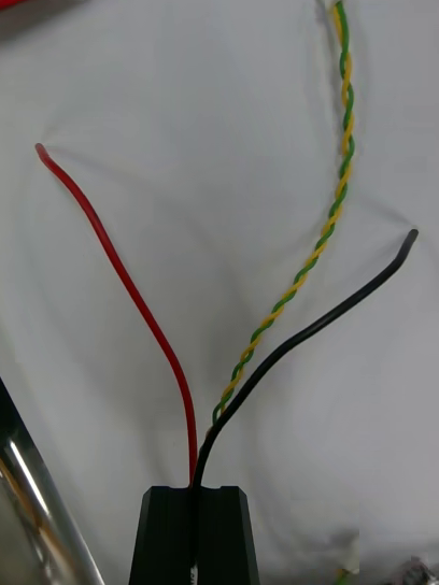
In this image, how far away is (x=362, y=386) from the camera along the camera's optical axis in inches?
4.56

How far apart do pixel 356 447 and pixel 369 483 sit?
0.53 inches

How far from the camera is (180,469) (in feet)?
0.423

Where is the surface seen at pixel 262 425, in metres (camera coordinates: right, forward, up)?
(0.012, 0.122, -0.038)

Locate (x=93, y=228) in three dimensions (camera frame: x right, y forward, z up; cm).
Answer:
(-3.2, 10.6, 1.6)

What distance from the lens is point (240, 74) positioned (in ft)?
0.303

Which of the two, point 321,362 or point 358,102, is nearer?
point 358,102

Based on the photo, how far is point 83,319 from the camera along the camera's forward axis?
115mm

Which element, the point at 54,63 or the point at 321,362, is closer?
the point at 54,63

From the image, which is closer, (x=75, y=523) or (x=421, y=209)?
(x=421, y=209)

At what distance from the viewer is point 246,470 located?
0.127 metres

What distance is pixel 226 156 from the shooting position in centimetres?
9.8

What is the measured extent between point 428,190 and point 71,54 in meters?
0.086

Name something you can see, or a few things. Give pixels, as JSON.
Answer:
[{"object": "cable", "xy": [345, 112]}]

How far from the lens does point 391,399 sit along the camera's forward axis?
11.7cm

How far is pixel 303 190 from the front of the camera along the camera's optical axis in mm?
100

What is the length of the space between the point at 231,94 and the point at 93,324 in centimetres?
6.8

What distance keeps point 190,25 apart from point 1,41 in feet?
0.142
